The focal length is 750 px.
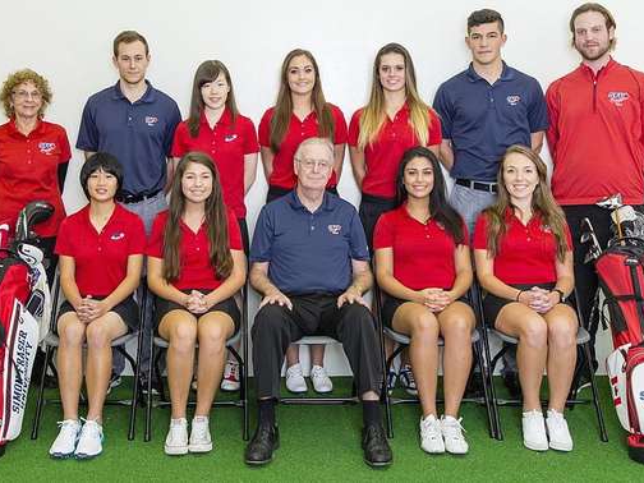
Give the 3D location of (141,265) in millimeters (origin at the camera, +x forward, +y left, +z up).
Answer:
(3468, 833, -109)

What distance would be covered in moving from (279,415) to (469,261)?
1.16 metres

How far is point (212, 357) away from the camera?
3152mm

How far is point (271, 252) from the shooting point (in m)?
3.57

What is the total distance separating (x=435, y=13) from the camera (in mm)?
4228

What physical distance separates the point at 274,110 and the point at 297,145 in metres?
0.23

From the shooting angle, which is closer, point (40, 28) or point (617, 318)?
point (617, 318)

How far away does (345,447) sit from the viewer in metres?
3.18

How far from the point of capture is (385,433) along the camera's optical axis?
131 inches

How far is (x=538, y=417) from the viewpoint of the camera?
321 centimetres

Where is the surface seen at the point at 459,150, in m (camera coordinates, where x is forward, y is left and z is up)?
(3.91, -0.71, 0.47)

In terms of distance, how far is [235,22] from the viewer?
4199mm

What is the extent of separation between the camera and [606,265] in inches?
132

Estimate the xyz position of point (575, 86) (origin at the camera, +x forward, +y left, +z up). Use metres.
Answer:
(3.86, -1.29, 0.79)

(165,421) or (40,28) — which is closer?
(165,421)

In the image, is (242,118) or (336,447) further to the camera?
(242,118)

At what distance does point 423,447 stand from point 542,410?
0.73 metres

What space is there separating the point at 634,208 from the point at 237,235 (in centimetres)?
197

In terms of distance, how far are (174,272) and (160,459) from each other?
0.81 meters

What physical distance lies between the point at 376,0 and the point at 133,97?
57.3 inches

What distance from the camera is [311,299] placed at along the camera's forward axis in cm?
342
